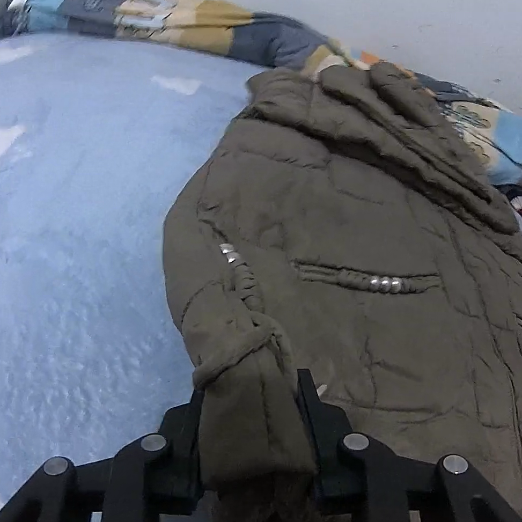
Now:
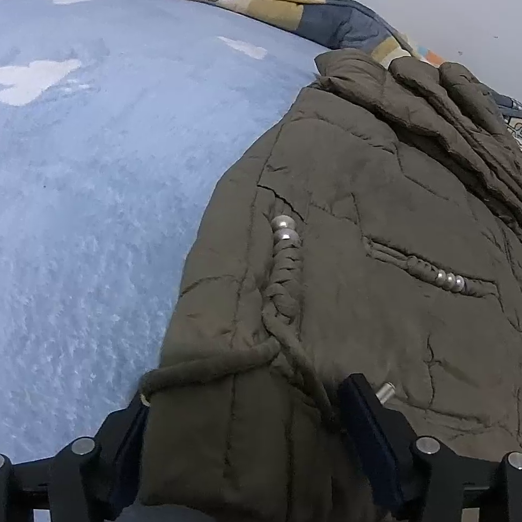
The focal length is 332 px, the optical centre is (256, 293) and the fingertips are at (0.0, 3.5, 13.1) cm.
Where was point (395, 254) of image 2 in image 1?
[324, 271]
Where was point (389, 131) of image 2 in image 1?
[319, 146]
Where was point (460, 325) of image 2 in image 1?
[400, 324]
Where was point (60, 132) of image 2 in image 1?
[14, 204]
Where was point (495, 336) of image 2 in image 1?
[441, 327]
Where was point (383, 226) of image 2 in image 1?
[310, 247]
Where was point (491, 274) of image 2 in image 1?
[432, 267]
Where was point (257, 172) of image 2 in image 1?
[194, 210]
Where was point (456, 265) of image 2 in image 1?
[390, 268]
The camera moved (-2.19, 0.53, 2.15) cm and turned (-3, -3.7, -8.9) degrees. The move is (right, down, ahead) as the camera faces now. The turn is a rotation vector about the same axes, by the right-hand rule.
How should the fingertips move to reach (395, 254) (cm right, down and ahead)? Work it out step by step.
Match in image 1: (324, 271)
Lens distortion: too large to triangulate
Depth by eye ≈ 16.3 cm
Right of the camera ≈ 7.3 cm
Down from the camera ≈ -2.1 cm
From the fingertips = (right, down, depth) - fingertips = (7.3, -2.1, 16.3) - (0.0, 3.5, 13.1) = (7.3, -5.6, 3.2) cm
If I closed now, would that point be between the fingertips? no
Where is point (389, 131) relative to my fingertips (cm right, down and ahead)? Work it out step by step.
Match in image 1: (319, 146)
Lens distortion: too large to triangulate
Depth by eye ≈ 26.6 cm
Right of the camera ≈ 12.5 cm
Down from the camera ≈ -15.3 cm
From the fingertips = (right, down, depth) - fingertips = (12.5, -15.3, 26.6) - (0.0, 3.5, 13.1) = (12.5, -18.8, 13.5) cm
If I closed now, would that point be between the fingertips? no
